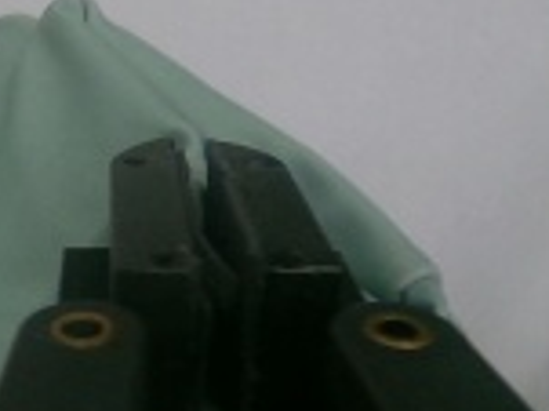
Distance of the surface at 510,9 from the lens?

30.2 cm.

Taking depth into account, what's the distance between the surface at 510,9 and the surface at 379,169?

9.8 cm.

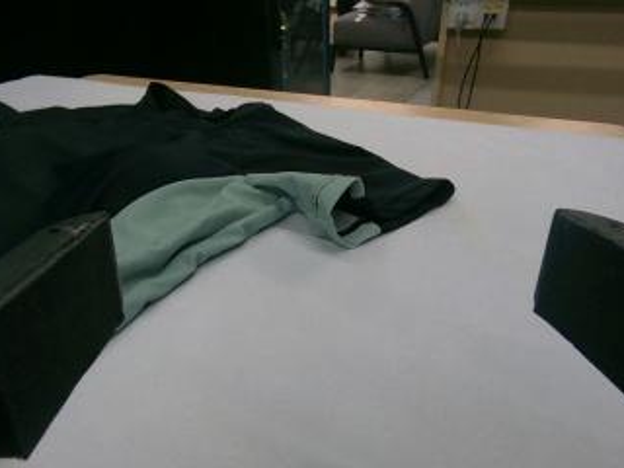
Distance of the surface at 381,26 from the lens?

304.2 cm.

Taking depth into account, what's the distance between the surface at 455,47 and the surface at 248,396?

152.1 cm.

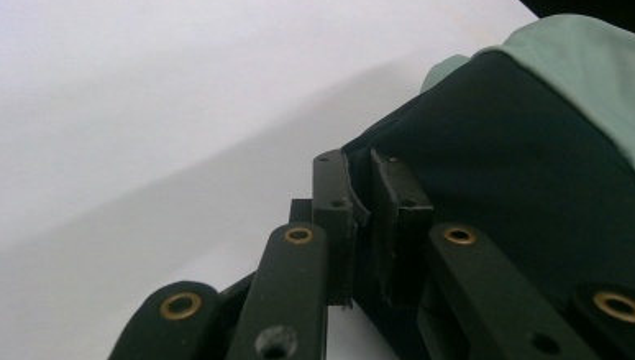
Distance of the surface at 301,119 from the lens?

18.6 cm.

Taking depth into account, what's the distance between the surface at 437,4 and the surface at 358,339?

29.1 cm.

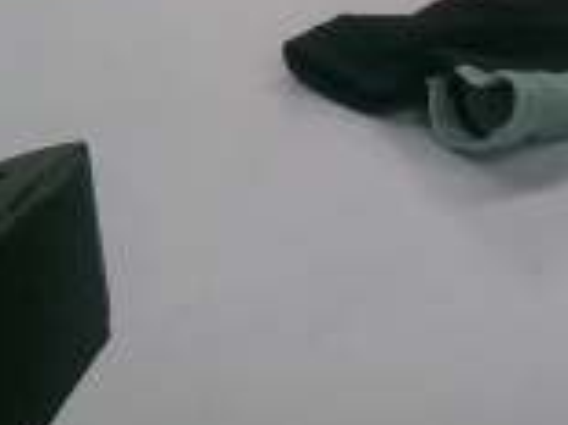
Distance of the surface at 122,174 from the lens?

24.9 cm.

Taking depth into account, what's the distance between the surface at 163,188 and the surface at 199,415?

8.5 cm.

